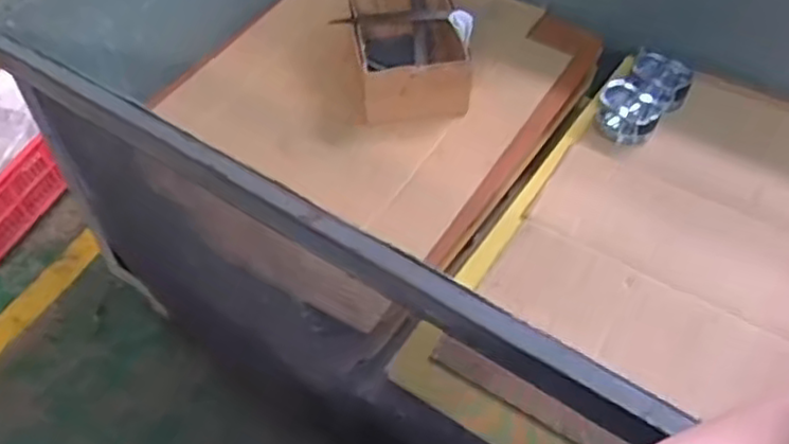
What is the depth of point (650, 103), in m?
0.99
